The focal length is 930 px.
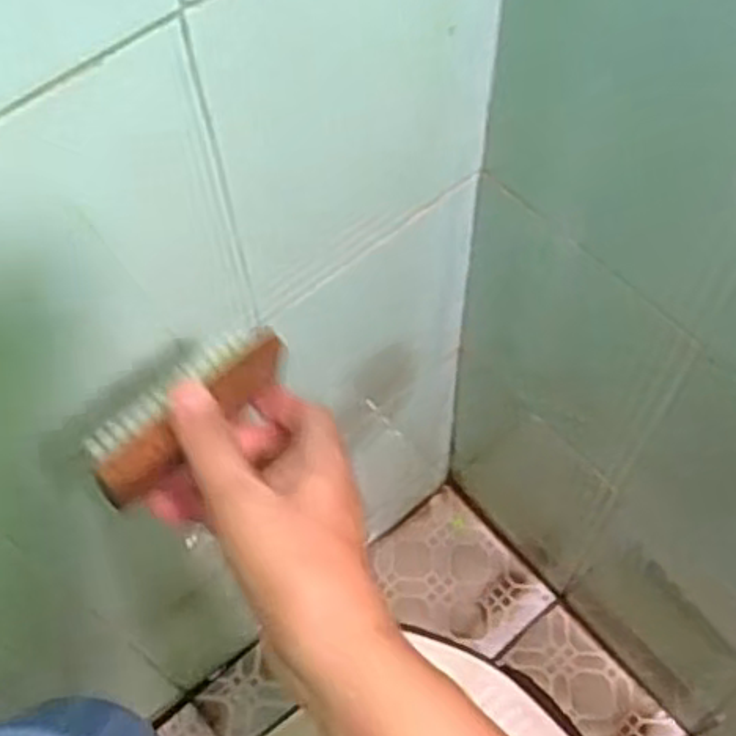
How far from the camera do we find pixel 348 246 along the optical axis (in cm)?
62.9

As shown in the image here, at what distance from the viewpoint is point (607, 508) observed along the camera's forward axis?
0.867 metres

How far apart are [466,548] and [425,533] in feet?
0.178

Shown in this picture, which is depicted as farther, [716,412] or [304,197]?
[716,412]

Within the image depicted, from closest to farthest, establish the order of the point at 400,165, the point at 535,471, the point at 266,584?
the point at 266,584, the point at 400,165, the point at 535,471

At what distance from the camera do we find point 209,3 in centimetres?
40.4

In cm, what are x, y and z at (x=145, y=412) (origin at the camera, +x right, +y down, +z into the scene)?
(-9.9, 2.0, 41.3)

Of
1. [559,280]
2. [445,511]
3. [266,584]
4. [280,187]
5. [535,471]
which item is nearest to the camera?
[266,584]

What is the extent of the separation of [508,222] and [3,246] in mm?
395

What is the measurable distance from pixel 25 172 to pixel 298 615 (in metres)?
0.216

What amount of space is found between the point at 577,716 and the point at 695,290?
2.229 ft

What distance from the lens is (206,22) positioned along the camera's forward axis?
409 mm

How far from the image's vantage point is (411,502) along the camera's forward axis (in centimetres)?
119.4

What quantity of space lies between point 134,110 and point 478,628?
33.82 inches

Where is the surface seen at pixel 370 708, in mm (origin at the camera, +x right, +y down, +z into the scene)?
(1, 125, 340)

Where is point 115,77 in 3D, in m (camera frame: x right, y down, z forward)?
(-0.107, -0.123, 0.396)

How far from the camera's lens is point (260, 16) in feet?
1.394

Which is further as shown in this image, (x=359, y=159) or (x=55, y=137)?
(x=359, y=159)

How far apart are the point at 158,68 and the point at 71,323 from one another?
14.6 centimetres

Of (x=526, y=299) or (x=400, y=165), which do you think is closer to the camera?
(x=400, y=165)

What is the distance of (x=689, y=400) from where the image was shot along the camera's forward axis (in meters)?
0.646

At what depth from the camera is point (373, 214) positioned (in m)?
0.621

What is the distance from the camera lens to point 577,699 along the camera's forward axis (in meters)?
1.082
